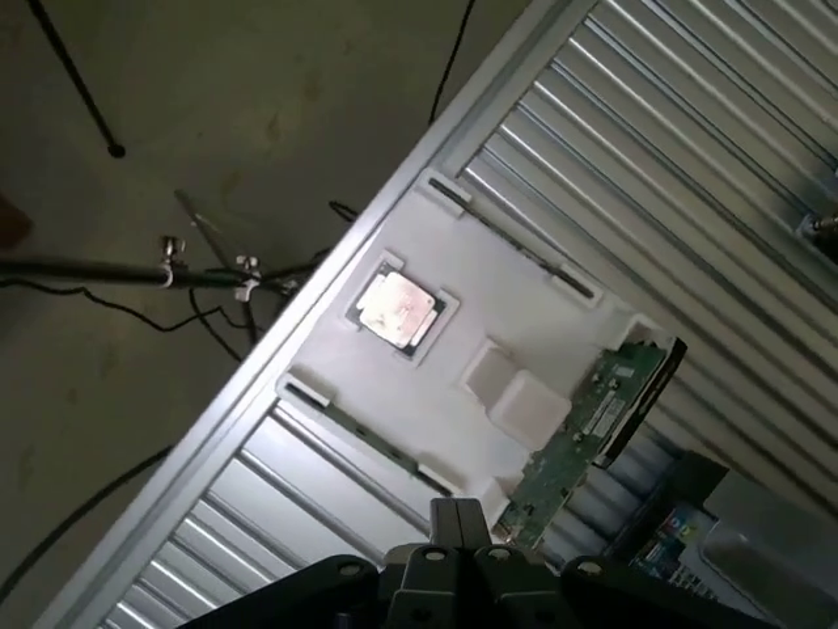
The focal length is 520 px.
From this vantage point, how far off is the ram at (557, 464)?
12.7 in.
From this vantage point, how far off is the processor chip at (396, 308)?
13.7 in.
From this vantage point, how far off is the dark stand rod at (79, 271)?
14.9 in.
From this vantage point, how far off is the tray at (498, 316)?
14.3 in.
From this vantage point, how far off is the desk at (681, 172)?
14.8 in.
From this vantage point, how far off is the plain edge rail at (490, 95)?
14.5 in.
